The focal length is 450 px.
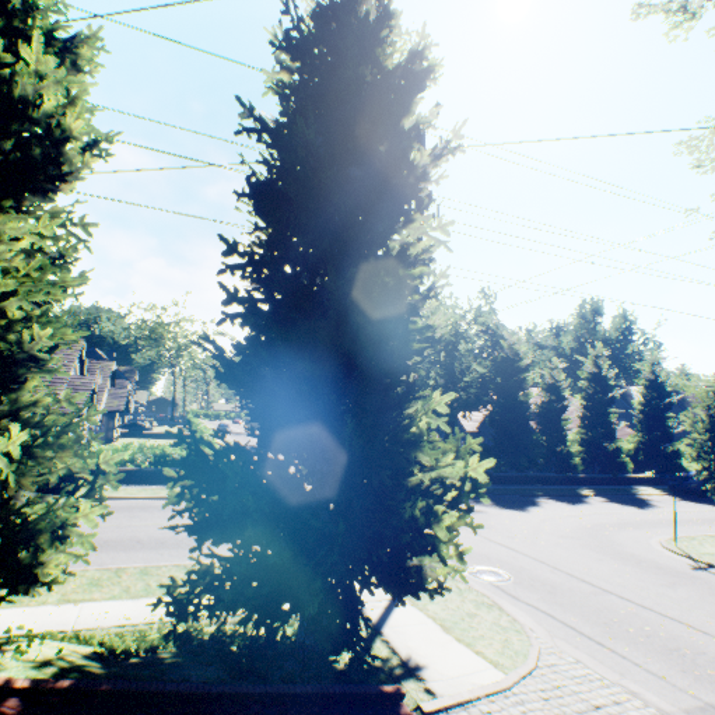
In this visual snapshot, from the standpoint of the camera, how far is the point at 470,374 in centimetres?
3731

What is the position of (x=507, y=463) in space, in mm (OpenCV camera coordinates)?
(10139, 7201, 30428)

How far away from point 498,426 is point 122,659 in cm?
2877

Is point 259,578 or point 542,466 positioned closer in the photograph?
point 259,578

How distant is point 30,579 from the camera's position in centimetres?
562

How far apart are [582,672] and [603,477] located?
2968 cm

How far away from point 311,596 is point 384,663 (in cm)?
309

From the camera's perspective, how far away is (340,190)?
23.2 ft

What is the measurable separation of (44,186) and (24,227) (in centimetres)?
106

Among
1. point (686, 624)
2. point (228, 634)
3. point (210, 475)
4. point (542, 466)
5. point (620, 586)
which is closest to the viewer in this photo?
point (210, 475)

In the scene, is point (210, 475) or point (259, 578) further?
point (210, 475)

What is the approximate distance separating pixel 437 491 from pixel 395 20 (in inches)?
324

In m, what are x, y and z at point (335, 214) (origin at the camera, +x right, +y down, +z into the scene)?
(-0.37, -2.35, 7.39)

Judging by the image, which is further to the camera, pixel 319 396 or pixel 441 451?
pixel 441 451

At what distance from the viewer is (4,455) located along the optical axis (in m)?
5.26

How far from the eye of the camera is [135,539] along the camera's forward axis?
1302 centimetres

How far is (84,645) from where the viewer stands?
20.9 feet

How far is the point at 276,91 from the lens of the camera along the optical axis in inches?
331

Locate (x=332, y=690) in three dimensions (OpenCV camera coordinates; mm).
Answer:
(-342, 4510, 5999)

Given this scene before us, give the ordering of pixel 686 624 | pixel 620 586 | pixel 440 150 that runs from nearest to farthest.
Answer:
pixel 440 150, pixel 686 624, pixel 620 586

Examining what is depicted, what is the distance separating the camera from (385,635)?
26.2 ft

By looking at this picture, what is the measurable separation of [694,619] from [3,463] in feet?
43.3

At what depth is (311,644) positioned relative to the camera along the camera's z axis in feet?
23.2
